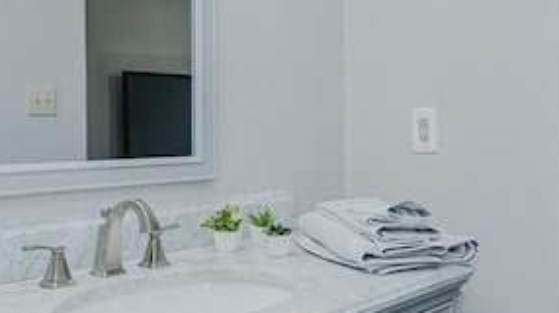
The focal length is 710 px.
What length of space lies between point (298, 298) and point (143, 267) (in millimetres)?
387

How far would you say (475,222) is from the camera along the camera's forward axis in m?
1.80

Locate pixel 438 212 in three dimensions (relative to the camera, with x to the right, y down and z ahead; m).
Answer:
(0.43, 0.15, 1.87)

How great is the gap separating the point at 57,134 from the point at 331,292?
61cm

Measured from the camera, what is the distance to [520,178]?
1.71 m

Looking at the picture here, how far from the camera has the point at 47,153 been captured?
4.61 feet

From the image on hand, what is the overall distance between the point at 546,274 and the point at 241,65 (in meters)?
0.91

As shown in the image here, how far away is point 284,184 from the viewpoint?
187 centimetres

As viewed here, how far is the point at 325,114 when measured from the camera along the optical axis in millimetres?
1993

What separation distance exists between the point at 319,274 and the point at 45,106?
23.9 inches

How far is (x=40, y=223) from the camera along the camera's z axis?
137 centimetres

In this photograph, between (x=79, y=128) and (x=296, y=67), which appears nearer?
(x=79, y=128)

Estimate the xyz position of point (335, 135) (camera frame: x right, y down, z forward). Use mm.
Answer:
(162, -59, 2030)

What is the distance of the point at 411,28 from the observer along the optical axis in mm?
1909

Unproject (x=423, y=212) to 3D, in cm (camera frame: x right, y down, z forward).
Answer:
(31, 12, 152)

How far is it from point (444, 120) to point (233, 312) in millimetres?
814

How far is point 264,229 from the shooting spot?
158cm

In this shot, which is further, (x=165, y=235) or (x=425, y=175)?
(x=425, y=175)

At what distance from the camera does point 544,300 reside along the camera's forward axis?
5.58 ft

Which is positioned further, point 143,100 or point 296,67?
point 296,67

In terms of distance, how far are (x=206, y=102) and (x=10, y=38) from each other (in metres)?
0.45
